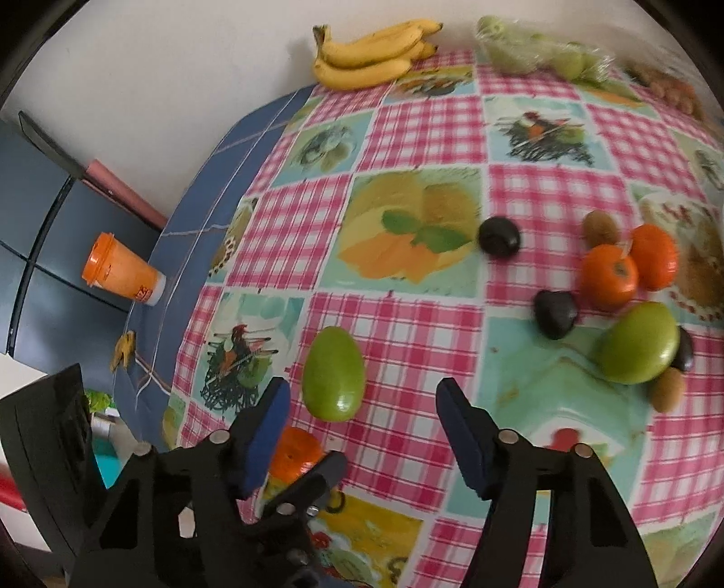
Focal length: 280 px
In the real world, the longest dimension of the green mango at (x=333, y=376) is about 55 millimeters.
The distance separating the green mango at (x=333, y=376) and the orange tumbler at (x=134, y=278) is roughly 361 millimeters.
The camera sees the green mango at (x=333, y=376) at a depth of 143 millimeters.
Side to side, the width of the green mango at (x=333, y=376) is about 35 millimeters.
